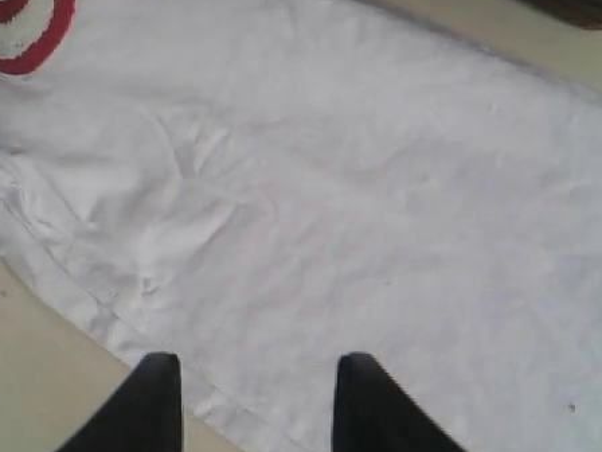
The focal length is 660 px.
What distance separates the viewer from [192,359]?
0.333 metres

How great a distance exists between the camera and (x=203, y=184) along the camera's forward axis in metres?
0.351

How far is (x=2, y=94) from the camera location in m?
0.378

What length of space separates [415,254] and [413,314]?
2.9 centimetres

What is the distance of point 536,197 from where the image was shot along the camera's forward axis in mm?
329

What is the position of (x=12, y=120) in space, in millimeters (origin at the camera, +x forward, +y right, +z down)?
(374, -166, -61)

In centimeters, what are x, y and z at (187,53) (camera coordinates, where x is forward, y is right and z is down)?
(36.7, -6.4, -9.7)

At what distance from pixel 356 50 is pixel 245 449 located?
212mm

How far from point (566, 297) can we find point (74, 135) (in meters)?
0.268

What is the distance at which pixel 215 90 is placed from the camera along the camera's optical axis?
36.1 cm

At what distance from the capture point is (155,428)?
9.2cm

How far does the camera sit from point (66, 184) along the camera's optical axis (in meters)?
0.361

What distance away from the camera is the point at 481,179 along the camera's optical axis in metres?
0.334

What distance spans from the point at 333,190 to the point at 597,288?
13.0 cm

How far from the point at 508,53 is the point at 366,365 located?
27.6 cm

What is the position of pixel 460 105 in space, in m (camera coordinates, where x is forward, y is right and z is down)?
(0.343, 0.080, -0.061)

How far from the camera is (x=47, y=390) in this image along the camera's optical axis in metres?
0.341

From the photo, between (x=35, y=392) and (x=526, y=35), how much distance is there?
1.027 ft
